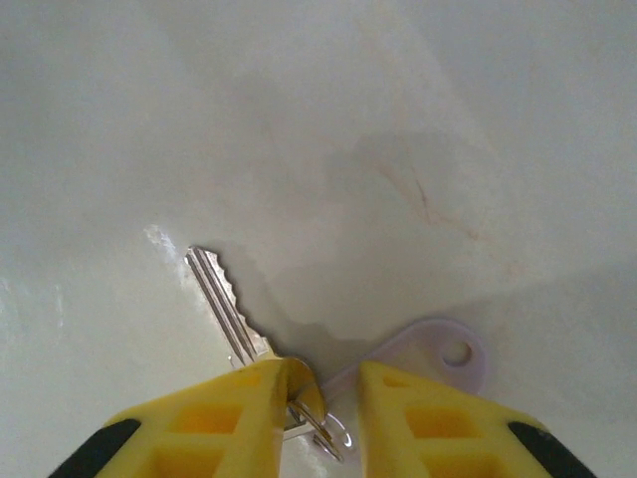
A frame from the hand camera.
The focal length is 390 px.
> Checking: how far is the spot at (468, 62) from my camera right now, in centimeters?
8.0 centimetres.
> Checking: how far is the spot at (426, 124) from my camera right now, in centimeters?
8.3 centimetres.
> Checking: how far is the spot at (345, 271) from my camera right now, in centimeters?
9.1 centimetres.
